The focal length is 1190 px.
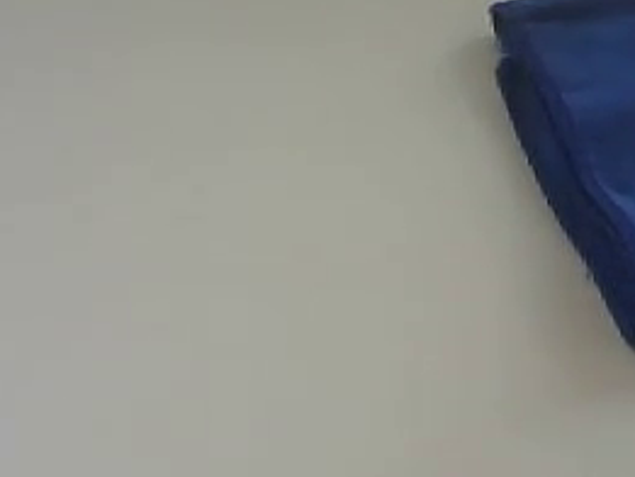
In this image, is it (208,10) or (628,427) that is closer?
(628,427)

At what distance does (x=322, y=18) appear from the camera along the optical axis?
426 millimetres

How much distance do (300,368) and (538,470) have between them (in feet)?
0.210

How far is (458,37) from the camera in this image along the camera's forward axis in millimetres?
411

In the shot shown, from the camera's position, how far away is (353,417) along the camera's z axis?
0.908ft

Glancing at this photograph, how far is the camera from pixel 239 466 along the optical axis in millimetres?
268

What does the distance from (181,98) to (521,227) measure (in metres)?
0.123

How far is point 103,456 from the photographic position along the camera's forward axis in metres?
0.272

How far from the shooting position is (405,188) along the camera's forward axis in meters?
0.345

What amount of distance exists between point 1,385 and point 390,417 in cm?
9.2

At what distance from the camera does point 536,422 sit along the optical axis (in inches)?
10.70

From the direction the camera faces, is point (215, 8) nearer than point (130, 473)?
No

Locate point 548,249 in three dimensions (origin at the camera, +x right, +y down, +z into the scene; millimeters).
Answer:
(63, 3, 320)

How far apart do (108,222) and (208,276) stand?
0.125ft

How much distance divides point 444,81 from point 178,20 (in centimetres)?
10.0

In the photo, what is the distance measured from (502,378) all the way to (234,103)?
0.145 metres

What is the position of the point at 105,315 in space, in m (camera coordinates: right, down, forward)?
(-0.053, 0.019, 0.309)

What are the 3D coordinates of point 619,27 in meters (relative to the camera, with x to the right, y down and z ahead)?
(0.097, -0.068, 0.379)

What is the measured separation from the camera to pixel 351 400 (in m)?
0.281

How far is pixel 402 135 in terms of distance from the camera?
0.366 metres

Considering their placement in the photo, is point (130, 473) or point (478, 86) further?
point (478, 86)
